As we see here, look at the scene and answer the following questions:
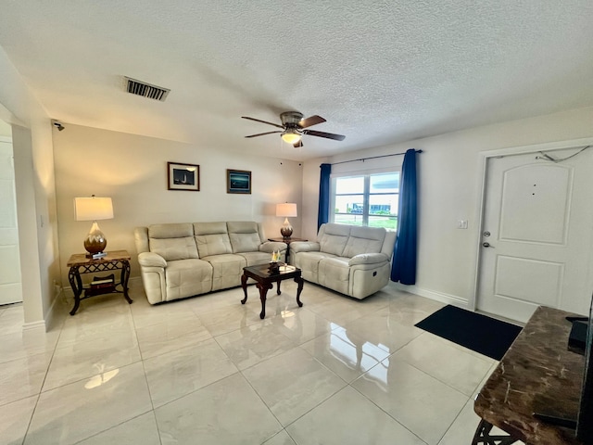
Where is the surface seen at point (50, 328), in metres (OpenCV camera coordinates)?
(-2.53, 1.09, 2.57)

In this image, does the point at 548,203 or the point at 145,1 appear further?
the point at 548,203

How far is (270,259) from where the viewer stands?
13.9 ft

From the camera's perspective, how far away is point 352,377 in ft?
6.42

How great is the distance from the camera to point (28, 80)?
7.07ft

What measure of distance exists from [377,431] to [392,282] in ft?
9.64

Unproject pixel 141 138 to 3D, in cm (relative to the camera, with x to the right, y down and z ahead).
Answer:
(-239, -129, 386)

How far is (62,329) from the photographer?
257cm

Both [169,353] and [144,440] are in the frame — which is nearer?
[144,440]

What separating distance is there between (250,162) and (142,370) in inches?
151

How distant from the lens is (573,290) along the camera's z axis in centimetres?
262

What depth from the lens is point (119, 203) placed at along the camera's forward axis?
148 inches

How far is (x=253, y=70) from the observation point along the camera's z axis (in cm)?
195

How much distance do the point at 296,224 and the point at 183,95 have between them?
379 cm

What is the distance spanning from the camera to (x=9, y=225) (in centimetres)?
312

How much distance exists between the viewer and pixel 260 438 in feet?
4.73

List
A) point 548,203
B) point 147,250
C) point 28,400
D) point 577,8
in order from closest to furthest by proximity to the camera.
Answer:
point 577,8 → point 28,400 → point 548,203 → point 147,250

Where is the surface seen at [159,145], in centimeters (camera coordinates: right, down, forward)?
(-219, -124, 402)

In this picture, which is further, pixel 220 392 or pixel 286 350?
pixel 286 350

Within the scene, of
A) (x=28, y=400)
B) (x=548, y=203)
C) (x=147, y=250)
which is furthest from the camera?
(x=147, y=250)

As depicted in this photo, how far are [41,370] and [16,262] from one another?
2.07 metres

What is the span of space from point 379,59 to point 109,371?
3107 mm

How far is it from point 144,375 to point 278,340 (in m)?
1.12
